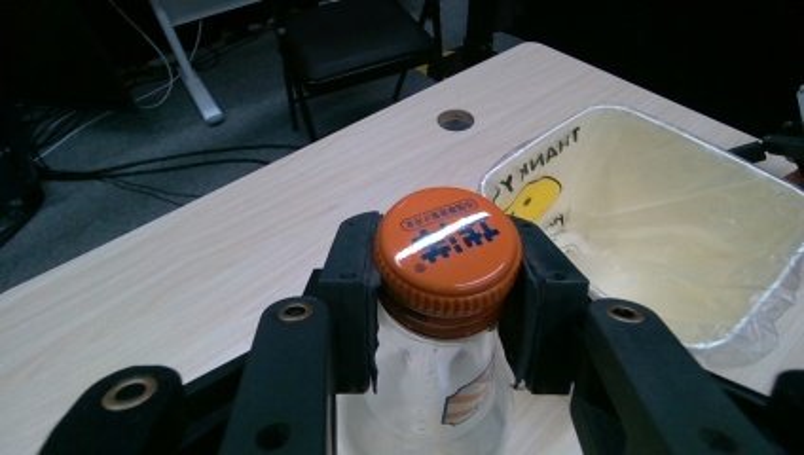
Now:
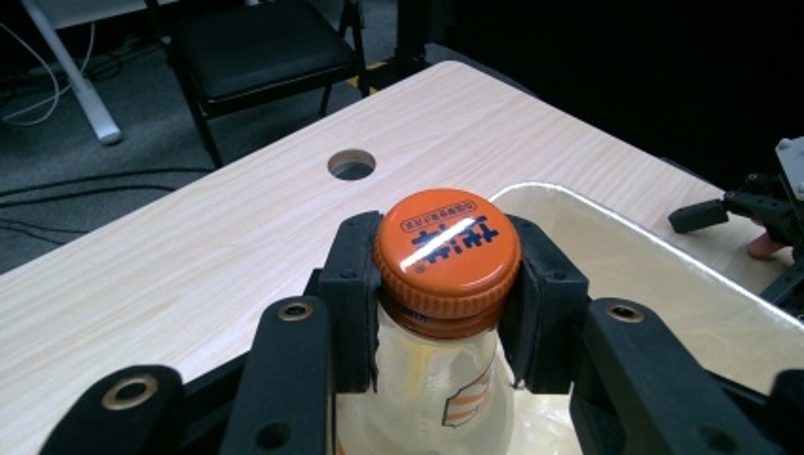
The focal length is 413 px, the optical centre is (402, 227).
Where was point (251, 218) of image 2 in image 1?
[384, 155]
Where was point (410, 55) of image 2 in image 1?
[479, 44]
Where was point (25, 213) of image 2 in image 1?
[151, 180]
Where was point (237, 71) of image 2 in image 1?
[335, 56]
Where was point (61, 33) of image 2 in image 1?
[177, 29]
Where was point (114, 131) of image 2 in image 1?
[217, 113]
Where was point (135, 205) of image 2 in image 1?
[237, 175]
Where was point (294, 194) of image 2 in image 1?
[414, 140]
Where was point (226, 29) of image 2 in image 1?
[322, 21]
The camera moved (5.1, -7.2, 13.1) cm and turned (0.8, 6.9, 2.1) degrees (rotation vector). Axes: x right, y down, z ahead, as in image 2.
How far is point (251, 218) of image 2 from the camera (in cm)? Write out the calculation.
In image 1: (384, 155)
Lens distortion: small
Without the rotation = (384, 155) rotated by (-0.8, -6.9, -2.1) degrees = (331, 162)
Disparity in x = 331 - 251 = 80 px
Pixels from centre = 331 - 402 = -71 px
Depth = (focal length · move right - pixels from centre · move ahead) / disparity = (413 · 5.1 - (-71) · 13.1) / 80 = (2106.3 - (-930.1)) / 80 = 3036.4 / 80 = 38.0 cm
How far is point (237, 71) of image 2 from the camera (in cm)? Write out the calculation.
In image 1: (335, 56)
Lens distortion: small
Without the rotation = (335, 56) rotated by (-0.8, -6.9, -2.1) degrees = (277, 62)
Disparity in x = 277 - 237 = 40 px
Pixels from centre = 277 - 402 = -125 px
Depth = (focal length · move right - pixels from centre · move ahead) / disparity = (413 · 5.1 - (-125) · 13.1) / 40 = (2106.3 - (-1637.5)) / 40 = 3743.8 / 40 = 93.6 cm
